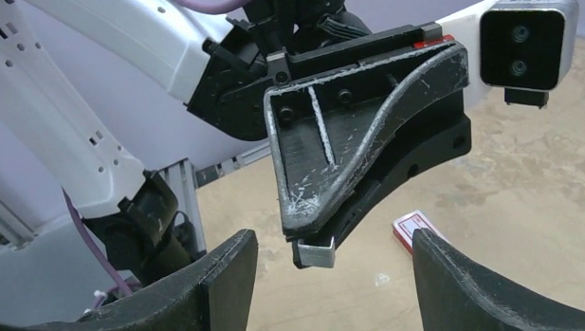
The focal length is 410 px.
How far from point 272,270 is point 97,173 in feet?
0.710

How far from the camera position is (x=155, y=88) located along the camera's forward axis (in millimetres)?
710

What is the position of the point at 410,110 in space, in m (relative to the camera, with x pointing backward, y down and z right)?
(-0.186, -0.025, 0.054)

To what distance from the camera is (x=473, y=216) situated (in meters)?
0.450

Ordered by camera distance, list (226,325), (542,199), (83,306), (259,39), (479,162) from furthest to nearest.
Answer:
(83,306)
(479,162)
(542,199)
(259,39)
(226,325)

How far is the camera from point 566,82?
59.0 centimetres

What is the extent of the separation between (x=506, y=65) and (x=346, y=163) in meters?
0.115

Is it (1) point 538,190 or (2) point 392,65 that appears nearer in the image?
(2) point 392,65

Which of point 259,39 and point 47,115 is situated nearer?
point 259,39

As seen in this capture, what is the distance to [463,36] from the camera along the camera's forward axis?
21.3 centimetres

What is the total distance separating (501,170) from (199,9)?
393 millimetres

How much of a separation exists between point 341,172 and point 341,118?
40mm

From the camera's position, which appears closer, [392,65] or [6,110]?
[392,65]

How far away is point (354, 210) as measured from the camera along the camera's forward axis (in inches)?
6.72

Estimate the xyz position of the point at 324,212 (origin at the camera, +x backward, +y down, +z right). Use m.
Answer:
(-0.152, 0.018, 0.012)

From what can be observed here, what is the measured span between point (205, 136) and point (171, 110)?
0.074m

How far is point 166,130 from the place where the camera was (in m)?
0.750

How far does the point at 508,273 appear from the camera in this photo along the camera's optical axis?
1.239 ft

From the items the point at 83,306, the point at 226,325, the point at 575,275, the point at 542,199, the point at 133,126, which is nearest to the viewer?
the point at 226,325

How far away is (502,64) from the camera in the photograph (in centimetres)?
21.2

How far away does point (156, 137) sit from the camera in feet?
2.468

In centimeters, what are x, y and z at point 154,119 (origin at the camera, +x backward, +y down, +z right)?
(-73.5, -7.7, -23.2)

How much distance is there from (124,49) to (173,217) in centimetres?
24.4
